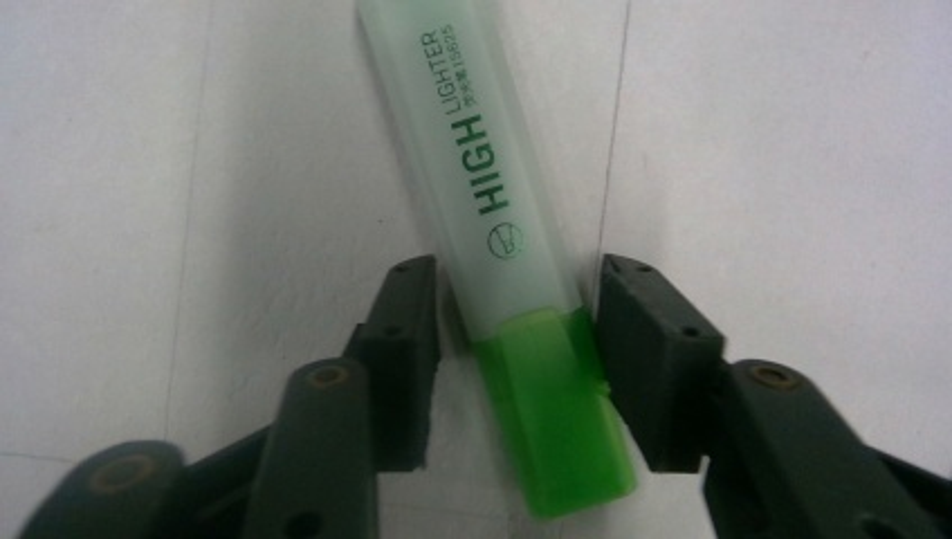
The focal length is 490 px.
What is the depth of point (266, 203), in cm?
11.0
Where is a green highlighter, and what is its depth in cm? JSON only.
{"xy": [434, 41], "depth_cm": 9.3}
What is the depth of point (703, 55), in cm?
10.8
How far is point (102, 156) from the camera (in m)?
0.110
